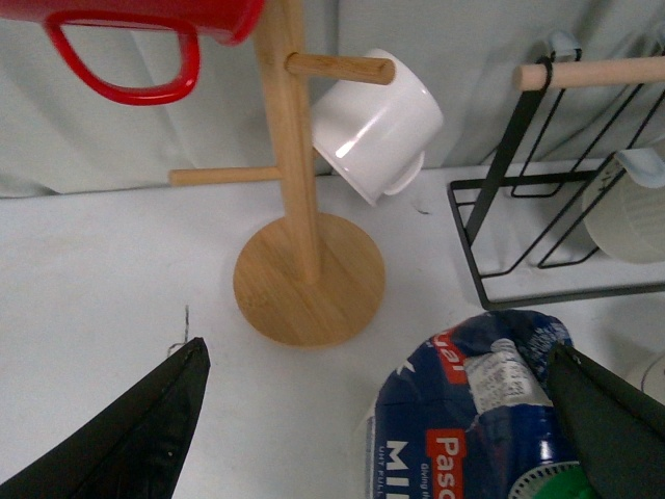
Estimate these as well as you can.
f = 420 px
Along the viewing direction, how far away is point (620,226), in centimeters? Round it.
27 cm.
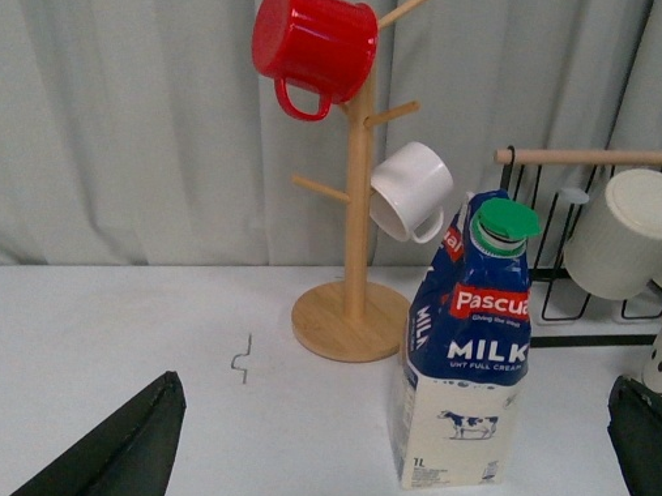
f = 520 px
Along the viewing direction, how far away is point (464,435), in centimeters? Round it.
33 cm.
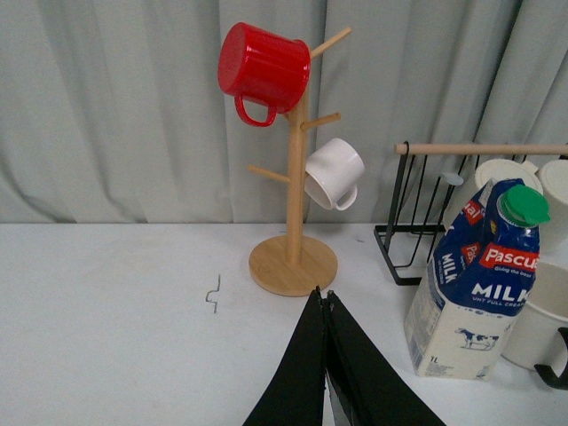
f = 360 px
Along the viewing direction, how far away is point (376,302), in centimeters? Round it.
46 cm.
